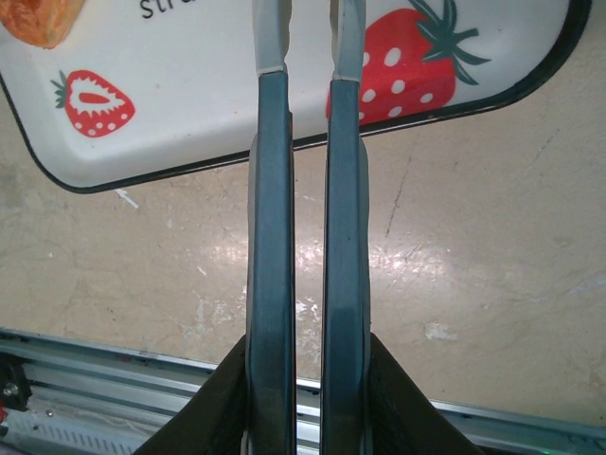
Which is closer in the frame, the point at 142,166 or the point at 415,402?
the point at 415,402

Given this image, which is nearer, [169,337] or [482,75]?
[482,75]

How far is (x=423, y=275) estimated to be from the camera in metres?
0.24

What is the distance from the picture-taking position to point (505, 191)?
0.21 meters

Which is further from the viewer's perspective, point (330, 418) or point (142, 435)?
point (142, 435)

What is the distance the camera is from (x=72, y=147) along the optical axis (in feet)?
0.92

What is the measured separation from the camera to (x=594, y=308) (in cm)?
21.8

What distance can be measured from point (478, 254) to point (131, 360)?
321 millimetres

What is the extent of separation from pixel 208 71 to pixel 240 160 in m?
0.06

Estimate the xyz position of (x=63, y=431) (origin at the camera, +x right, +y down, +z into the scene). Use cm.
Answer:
(-27.5, 23.7, 42.3)

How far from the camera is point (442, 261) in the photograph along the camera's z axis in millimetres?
235

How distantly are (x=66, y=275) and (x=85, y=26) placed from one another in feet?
0.70

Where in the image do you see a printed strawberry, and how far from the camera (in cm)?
(417,57), 19.8 cm

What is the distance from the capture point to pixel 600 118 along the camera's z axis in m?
0.19

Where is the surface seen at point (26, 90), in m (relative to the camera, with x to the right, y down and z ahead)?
(-0.202, -0.098, 0.267)

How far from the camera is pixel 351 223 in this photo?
8.3cm

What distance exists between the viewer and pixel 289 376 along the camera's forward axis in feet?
0.26

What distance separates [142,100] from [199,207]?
82 mm
